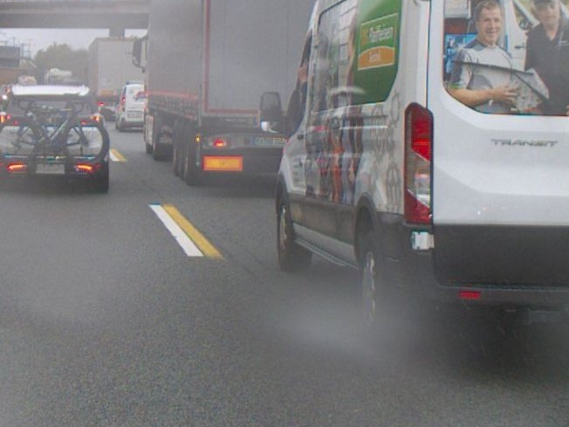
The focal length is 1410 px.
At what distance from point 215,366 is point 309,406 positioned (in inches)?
41.5

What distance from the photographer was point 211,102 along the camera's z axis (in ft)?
67.5

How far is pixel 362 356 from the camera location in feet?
28.2

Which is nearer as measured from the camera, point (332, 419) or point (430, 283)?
point (332, 419)

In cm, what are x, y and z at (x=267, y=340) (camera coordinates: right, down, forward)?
(-12, 75, 897)

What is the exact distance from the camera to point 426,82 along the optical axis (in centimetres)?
776

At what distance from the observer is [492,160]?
7.73 m

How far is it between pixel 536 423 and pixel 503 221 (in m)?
1.00

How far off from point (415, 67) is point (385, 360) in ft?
5.04

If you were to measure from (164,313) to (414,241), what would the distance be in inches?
102

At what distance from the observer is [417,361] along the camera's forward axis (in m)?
7.76

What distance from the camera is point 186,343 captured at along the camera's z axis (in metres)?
8.83

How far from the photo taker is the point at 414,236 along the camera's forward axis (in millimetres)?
7918

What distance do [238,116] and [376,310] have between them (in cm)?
1202

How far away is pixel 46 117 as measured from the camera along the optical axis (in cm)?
1975

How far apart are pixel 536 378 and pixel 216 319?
8.63 ft

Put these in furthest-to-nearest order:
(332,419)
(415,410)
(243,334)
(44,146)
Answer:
1. (44,146)
2. (243,334)
3. (415,410)
4. (332,419)

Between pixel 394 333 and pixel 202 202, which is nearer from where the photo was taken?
pixel 394 333

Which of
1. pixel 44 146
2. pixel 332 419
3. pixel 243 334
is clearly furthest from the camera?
pixel 44 146

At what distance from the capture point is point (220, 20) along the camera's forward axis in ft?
67.3

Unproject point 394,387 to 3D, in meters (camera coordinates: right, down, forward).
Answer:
(0.56, 0.86, 7.62)

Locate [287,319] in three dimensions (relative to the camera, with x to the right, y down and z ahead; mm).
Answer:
(14, 690, 9900)
